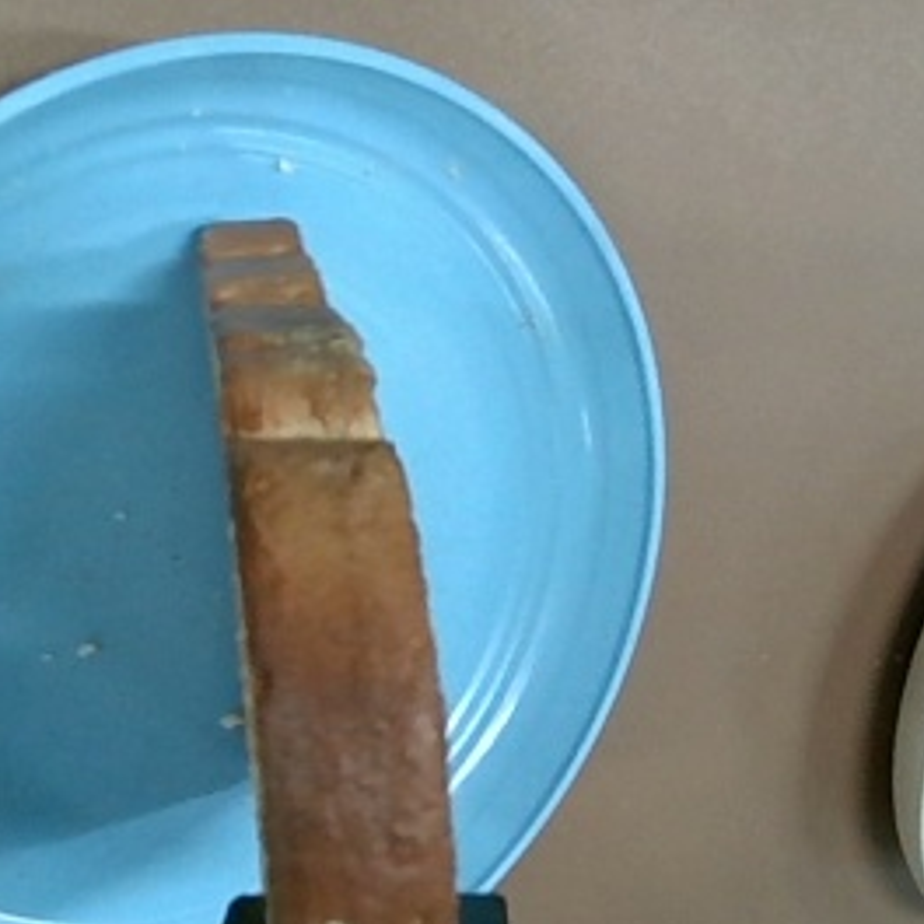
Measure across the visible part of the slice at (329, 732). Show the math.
Physical span ≈ 1.9 cm
Opposite edges: (249, 739), (445, 722)
Apparent span = √((445 - 249)² + (739 - 722)²) = 197 px
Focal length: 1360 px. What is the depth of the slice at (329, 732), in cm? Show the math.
Depth = focal length · physical span / apparent span = 1360 · 1.9 / 197 = 13.1 cm
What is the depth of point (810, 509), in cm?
38.6
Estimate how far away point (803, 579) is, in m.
0.394
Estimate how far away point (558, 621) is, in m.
0.306
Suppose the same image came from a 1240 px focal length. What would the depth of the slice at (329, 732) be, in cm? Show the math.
Depth = focal length · physical span / apparent span = 1240 · 1.9 / 197 = 12.0 cm
